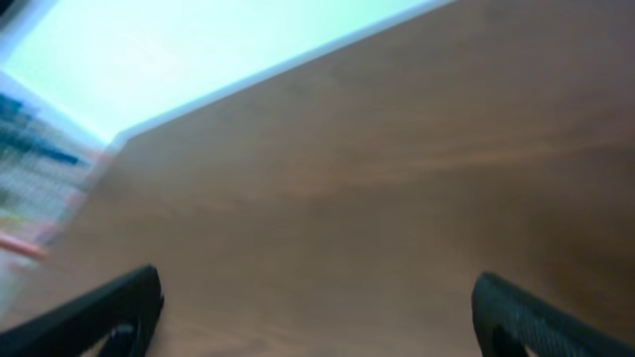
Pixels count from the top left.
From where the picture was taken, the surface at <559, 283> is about 22.8 cm away.
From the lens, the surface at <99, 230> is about 71.6 cm away.
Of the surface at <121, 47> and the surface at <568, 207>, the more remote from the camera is the surface at <121, 47>.
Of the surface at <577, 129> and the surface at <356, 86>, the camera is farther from the surface at <356, 86>.
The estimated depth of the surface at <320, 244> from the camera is 36.3 cm.
